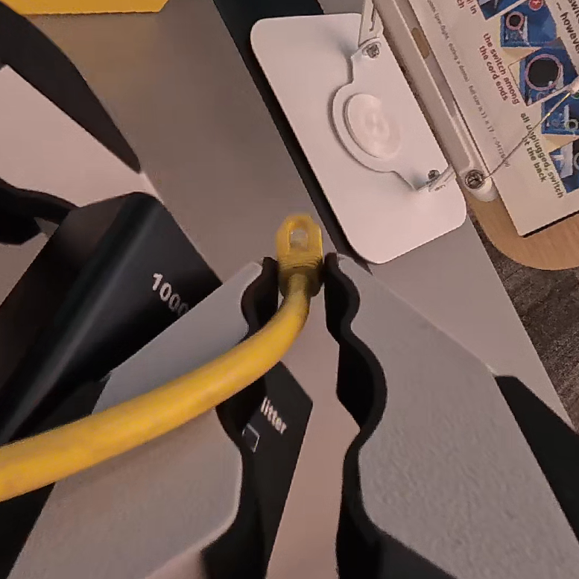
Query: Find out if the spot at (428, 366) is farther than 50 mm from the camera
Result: yes
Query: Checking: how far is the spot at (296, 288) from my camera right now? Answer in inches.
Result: 5.0 in
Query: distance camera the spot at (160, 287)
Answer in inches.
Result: 4.9 in
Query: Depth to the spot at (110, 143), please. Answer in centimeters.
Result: 16.2 cm
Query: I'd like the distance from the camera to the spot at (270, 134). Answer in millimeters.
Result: 480 mm
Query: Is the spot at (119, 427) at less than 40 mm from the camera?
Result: no
